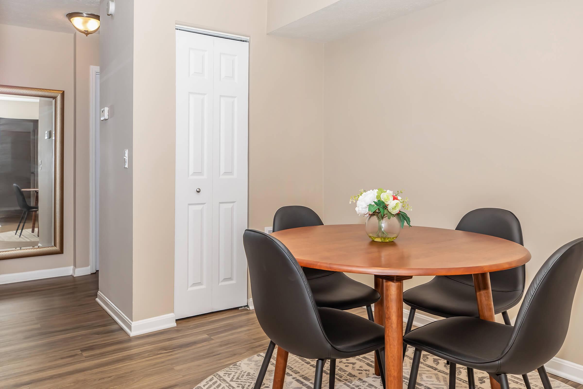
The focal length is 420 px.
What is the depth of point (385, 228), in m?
1.896
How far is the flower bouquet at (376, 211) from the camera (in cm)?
189.5
